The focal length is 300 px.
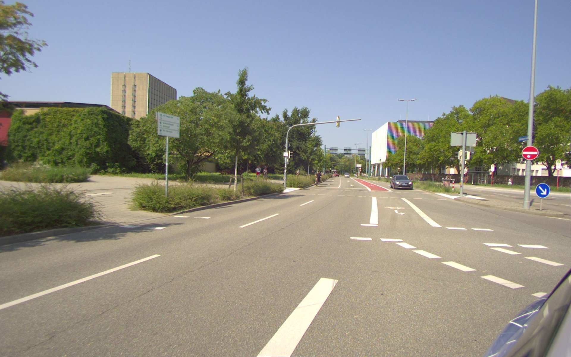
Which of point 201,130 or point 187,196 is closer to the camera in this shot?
point 187,196

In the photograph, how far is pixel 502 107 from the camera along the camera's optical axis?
57.8 m

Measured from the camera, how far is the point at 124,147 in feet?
95.5

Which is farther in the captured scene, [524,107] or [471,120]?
[471,120]

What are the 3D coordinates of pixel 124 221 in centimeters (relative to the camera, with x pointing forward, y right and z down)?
(828, -442, 125)

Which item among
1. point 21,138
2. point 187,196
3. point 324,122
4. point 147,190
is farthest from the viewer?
point 21,138

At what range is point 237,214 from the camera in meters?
10.1

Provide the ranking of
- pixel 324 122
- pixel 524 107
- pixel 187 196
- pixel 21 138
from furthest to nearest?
pixel 524 107 > pixel 21 138 > pixel 324 122 > pixel 187 196

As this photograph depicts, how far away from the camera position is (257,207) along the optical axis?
12.0 metres

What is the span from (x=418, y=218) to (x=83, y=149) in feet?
89.4

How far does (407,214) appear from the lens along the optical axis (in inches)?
434

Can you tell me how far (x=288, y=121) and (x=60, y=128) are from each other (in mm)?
56757

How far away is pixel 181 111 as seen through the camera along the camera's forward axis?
24103 mm

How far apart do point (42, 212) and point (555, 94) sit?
210ft

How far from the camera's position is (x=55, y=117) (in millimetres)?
27169

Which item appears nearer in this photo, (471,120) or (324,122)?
(324,122)

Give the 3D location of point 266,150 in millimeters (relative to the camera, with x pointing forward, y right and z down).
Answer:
(38794, -1954, -3118)

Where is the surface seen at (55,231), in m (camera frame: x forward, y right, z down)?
(6.50, -4.97, 1.20)

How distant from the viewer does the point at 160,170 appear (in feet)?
111

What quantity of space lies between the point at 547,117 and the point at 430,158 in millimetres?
25842

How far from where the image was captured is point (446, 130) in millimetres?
71634

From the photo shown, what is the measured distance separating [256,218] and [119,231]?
12.8 ft

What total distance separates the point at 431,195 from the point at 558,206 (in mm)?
6778
